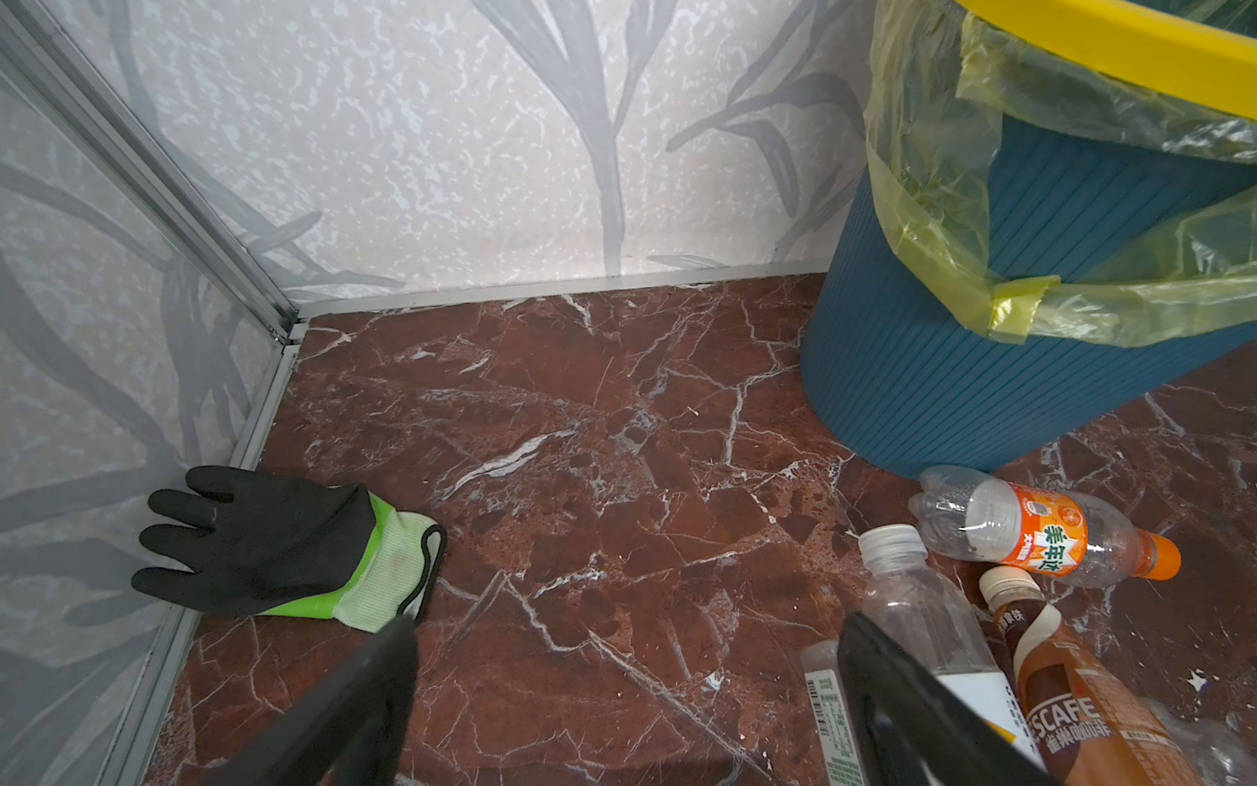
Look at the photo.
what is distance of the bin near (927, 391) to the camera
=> 29.9 cm
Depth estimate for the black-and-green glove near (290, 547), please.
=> 33.7 cm
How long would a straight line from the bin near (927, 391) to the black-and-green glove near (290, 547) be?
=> 47.6 cm
